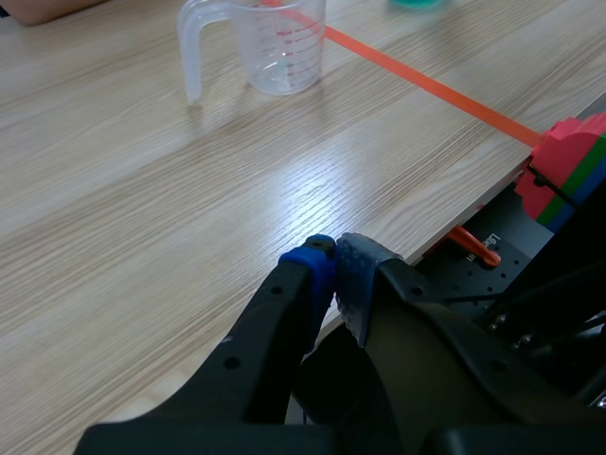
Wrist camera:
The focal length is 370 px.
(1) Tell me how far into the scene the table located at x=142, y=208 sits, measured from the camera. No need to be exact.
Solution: Close to 28 centimeters.
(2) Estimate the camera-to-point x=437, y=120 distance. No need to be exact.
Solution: Depth: 33 centimeters.
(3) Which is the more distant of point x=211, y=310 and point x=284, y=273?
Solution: Point x=211, y=310.
